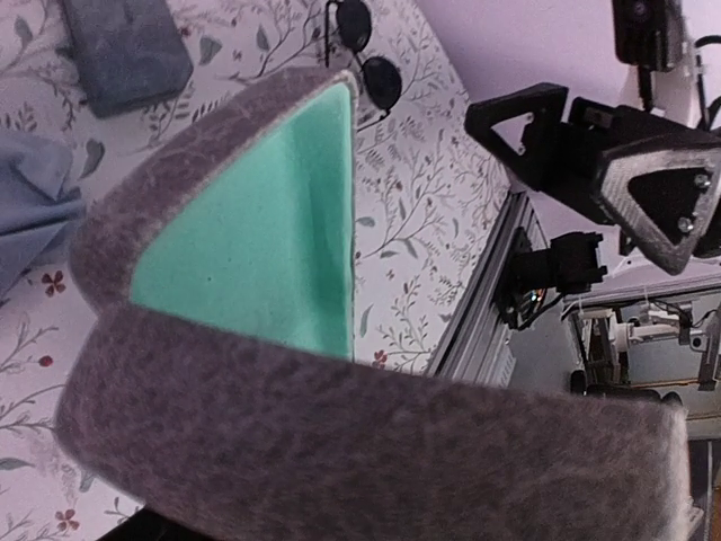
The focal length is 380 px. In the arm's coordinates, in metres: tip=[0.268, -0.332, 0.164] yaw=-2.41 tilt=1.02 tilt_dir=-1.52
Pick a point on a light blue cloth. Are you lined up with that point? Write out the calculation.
Light blue cloth: pixel (41, 213)
Spot straight below the gripper: (169, 403)
Error right in the picture ≈ -0.092 m
Error up in the picture ≈ 0.093 m
Picture right, in the arm's axes = (cos(yaw), sin(yaw)) = (cos(-2.41), sin(-2.41)) = (-0.744, -0.668)
Picture up, in the arm's axes = (-sin(yaw), cos(yaw)) = (0.668, -0.744)
Move = error right × picture right + error up × picture up = -0.092 × (-0.744, -0.668) + 0.093 × (0.668, -0.744) = (0.131, -0.008) m
Target = tip + move = (0.268, -0.332) + (0.131, -0.008) = (0.399, -0.340) m
Length of the move = √(0.131² + (-0.008)²) = 0.131 m
Lined up (within 0.02 m)? 0.131 ≥ 0.02, so no
